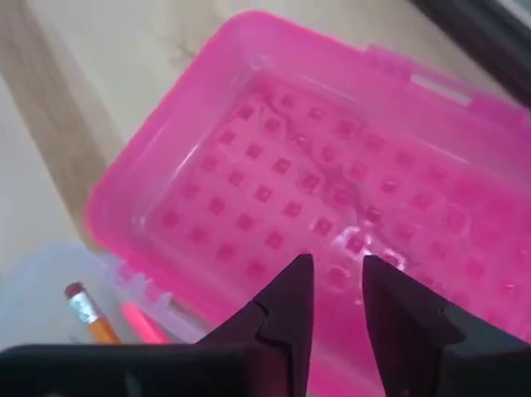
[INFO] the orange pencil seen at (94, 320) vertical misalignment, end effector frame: 51 millimeters down
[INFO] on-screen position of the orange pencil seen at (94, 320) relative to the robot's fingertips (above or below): below
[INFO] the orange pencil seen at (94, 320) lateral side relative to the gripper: left
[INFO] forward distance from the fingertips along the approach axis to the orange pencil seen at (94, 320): 40 millimeters
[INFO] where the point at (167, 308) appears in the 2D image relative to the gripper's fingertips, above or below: below
